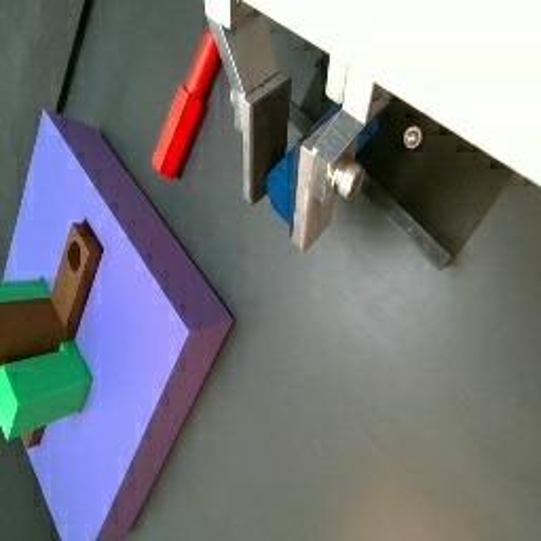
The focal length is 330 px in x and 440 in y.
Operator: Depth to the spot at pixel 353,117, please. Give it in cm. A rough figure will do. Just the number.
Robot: 11
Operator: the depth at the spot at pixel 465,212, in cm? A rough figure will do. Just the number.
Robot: 18
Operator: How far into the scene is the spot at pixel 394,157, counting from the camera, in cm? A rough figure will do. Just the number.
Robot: 19
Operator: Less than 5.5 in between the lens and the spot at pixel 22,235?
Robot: Nope.
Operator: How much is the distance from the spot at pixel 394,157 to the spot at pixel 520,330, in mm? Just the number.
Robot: 96
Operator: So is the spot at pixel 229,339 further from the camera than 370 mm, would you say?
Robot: Nope.
